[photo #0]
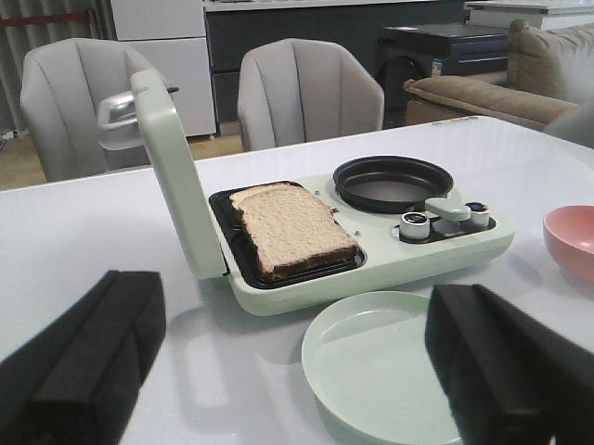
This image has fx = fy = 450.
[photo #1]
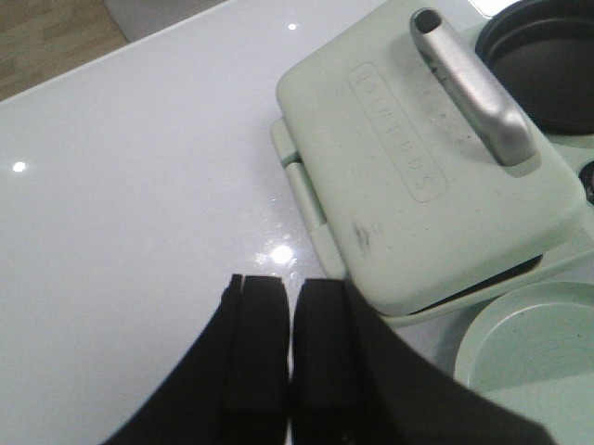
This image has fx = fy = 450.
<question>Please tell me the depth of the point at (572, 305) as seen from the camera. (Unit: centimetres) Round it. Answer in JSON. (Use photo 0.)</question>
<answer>{"estimate_cm": 51}</answer>
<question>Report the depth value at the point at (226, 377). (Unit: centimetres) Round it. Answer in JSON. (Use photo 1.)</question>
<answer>{"estimate_cm": 8}</answer>
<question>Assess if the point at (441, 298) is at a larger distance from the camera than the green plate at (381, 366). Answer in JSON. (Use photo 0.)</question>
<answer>{"estimate": false}</answer>
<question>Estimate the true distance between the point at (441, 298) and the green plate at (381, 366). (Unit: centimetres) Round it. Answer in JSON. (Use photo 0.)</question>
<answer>{"estimate_cm": 36}</answer>
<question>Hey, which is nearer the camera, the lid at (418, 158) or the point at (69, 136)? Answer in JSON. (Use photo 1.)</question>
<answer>{"estimate": "lid at (418, 158)"}</answer>
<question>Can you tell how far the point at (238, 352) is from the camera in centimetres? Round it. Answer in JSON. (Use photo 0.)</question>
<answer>{"estimate_cm": 45}</answer>
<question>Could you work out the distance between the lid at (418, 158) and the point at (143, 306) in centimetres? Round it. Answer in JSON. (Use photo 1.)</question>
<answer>{"estimate_cm": 31}</answer>
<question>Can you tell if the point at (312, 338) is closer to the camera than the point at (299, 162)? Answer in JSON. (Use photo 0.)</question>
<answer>{"estimate": true}</answer>
